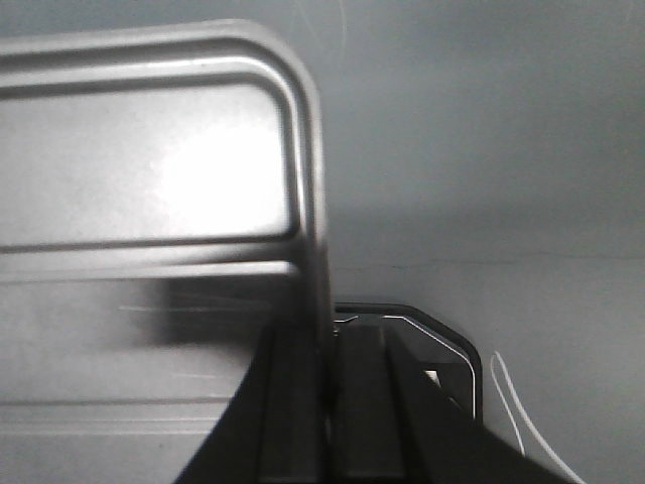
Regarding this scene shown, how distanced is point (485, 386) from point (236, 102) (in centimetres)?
105.8

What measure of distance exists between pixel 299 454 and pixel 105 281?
0.081 metres

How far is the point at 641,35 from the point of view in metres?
0.652

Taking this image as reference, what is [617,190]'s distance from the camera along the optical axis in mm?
997

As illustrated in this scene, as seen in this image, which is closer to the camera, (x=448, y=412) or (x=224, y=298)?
(x=448, y=412)

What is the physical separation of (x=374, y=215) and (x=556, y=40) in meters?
0.461

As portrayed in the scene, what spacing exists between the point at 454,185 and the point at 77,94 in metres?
0.841

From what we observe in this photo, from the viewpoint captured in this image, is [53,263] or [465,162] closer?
[53,263]

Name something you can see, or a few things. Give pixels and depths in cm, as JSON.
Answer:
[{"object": "tray", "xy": [142, 162], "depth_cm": 12.4}]

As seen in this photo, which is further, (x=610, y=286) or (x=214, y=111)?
(x=610, y=286)

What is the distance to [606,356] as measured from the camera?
1.069 m

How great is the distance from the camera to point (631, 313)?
1059 mm

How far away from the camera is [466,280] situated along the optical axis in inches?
36.92

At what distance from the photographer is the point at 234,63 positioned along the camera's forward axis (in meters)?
0.114

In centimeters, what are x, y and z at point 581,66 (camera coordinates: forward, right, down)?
(89.6, 46.1, -28.3)

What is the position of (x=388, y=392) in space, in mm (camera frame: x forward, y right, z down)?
(91, 12, 31)

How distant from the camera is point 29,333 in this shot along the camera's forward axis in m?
0.135

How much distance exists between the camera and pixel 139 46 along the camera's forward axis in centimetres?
11.1
